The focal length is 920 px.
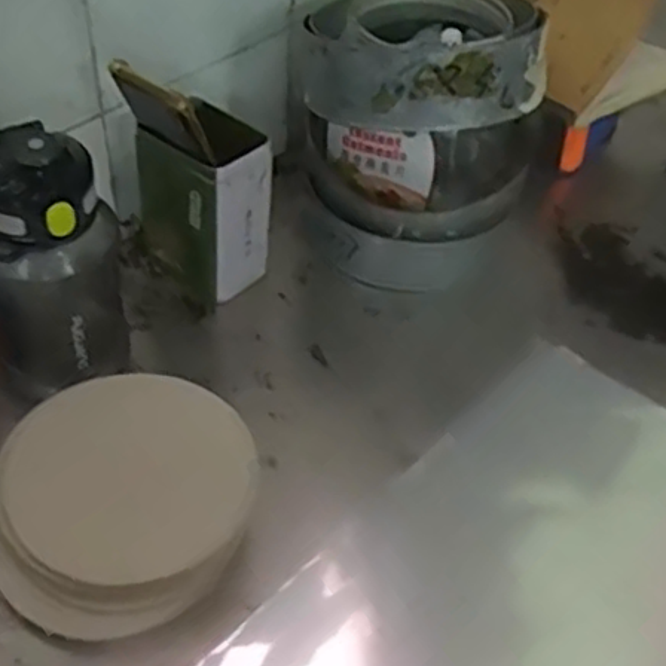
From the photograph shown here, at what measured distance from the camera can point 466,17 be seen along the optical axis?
2.441 ft

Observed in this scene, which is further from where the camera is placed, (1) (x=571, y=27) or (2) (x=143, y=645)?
(1) (x=571, y=27)

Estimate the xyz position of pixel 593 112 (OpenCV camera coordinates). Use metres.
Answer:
(0.226, -0.192, 0.811)

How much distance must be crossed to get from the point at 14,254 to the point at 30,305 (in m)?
0.050

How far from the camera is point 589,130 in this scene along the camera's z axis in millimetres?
845

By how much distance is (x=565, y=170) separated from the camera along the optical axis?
2.802 feet

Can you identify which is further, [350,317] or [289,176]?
[289,176]

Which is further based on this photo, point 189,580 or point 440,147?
point 440,147

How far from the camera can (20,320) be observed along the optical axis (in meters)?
0.589

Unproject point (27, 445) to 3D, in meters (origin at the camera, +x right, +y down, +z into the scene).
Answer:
(-0.182, 0.067, 0.543)

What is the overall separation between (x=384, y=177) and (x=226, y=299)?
155mm

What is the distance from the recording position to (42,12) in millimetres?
598

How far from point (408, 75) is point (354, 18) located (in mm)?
74

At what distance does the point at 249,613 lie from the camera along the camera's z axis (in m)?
0.530

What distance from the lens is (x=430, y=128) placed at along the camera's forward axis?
66.7 cm

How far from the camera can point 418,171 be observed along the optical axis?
0.696 metres

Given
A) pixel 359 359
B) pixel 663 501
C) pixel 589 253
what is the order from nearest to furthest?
pixel 663 501
pixel 359 359
pixel 589 253

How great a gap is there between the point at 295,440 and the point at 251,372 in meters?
0.060

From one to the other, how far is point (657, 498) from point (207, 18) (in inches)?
20.15

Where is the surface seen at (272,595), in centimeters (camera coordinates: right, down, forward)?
(-3.5, 15.1, 54.4)

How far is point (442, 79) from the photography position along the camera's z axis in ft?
2.084

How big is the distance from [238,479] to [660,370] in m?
0.343

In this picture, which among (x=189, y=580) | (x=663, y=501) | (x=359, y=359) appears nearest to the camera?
(x=189, y=580)
